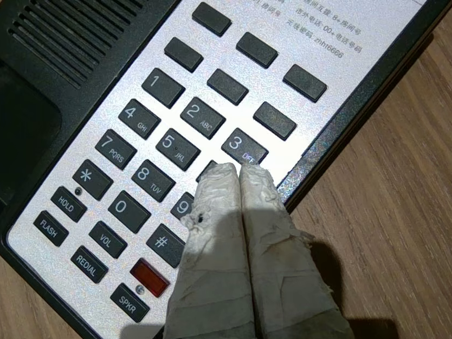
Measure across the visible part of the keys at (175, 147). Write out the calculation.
Physical size ≈ 1.5 cm
Opposite edges: (162, 137), (192, 161)
Size in the image = sqrt((192 - 162)^2 + (161 - 137)^2) = 38 px
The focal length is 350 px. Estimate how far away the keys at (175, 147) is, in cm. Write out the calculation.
Depth = focal length * physical size / size in the image = 350 * 1.5 / 38 = 13.8 cm
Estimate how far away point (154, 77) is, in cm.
13.4
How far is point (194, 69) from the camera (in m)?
0.132
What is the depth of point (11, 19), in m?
0.150
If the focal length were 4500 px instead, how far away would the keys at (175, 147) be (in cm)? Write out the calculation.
Depth = focal length * physical size / size in the image = 4500 * 1.5 / 38 = 177.6 cm
